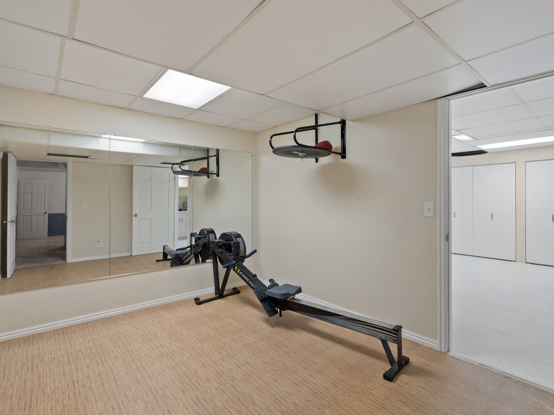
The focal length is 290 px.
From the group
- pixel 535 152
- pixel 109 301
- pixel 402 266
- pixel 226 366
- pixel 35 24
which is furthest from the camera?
pixel 535 152

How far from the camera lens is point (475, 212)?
21.9 feet

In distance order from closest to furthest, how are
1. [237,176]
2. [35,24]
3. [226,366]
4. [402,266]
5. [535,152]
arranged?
[35,24] → [226,366] → [402,266] → [237,176] → [535,152]

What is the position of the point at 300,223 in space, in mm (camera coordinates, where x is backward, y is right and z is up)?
(-3875, 324, -211)

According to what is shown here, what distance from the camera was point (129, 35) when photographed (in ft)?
5.82

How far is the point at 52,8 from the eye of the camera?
1.56 m

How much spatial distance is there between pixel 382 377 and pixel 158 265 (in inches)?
110

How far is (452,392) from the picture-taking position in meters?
1.97

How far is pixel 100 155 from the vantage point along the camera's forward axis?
330 cm

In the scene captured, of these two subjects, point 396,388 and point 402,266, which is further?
point 402,266

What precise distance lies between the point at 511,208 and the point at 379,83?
5780 mm

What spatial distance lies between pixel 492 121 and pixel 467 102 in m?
1.10

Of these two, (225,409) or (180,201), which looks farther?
(180,201)

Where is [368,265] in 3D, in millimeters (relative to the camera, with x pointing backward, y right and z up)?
(-3096, 986, -625)

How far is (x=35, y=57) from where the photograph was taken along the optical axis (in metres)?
2.13

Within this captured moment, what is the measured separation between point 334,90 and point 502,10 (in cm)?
122

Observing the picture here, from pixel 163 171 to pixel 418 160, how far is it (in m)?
2.98

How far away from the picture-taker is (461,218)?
273 inches

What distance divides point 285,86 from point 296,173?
158 centimetres

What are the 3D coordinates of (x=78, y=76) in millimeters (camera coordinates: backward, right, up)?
(-2448, -1643, 1085)

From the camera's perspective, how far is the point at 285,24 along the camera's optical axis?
157 cm

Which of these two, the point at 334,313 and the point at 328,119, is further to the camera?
the point at 328,119

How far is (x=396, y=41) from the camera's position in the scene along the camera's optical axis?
5.51 ft
